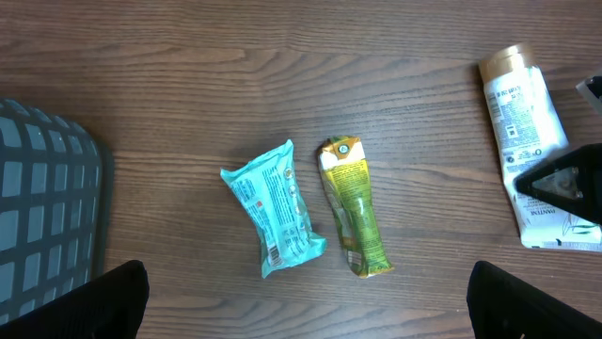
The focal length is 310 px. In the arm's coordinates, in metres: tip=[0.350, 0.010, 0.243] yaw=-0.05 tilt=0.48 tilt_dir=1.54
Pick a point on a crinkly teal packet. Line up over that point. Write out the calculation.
Crinkly teal packet: pixel (274, 209)
Where the gripper would land: (303, 208)
Offset right in the image ≈ -0.030 m
Offset up in the image ≈ -0.001 m
Image right, in the arm's axes = (cos(yaw), sin(yaw)) = (cos(-0.05), sin(-0.05)) = (0.999, -0.050)
Image up, in the arm's axes = (-sin(yaw), cos(yaw)) = (0.050, 0.999)
Move = offset right × image right + offset up × image up = -0.030 × (0.999, -0.050) + (-0.001) × (0.050, 0.999) = (-0.030, 0.001) m
Target = tip + move = (0.350, 0.010) + (-0.030, 0.001) = (0.320, 0.011) m
Distance to move = √((-0.030)² + 0.001²) = 0.030 m
Lined up before the move (within 0.02 m)? 0.030 ≥ 0.02, so no
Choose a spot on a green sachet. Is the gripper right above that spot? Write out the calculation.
Green sachet: pixel (353, 204)
Where the gripper would land: (303, 208)
Offset right in the image ≈ 0.047 m
Offset up in the image ≈ 0.006 m
Image right, in the arm's axes = (cos(yaw), sin(yaw)) = (cos(-0.05), sin(-0.05)) = (0.999, -0.050)
Image up, in the arm's axes = (-sin(yaw), cos(yaw)) = (0.050, 0.999)
Move = offset right × image right + offset up × image up = 0.047 × (0.999, -0.050) + 0.006 × (0.050, 0.999) = (0.047, 0.004) m
Target = tip + move = (0.350, 0.010) + (0.047, 0.004) = (0.397, 0.014) m
Distance to move = √(0.047² + 0.004²) = 0.047 m
Lined up (within 0.02 m)? 0.047 ≥ 0.02, so no
